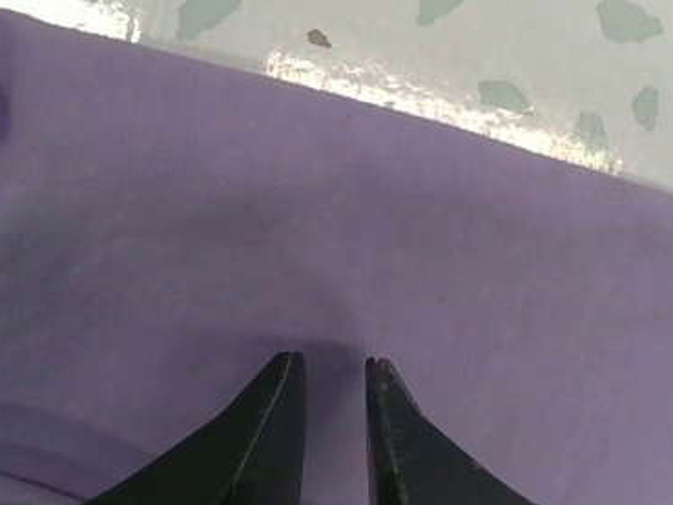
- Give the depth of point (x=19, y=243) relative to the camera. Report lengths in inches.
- Around 5.6 in.
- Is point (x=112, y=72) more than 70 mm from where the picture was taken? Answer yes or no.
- Yes.
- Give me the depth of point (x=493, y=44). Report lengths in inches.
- Around 6.2 in.
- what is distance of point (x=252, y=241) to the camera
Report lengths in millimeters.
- Around 153 mm.
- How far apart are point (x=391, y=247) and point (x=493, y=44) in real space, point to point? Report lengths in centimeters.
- Around 5.1 cm.
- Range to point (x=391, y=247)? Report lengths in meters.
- Around 0.158 m.
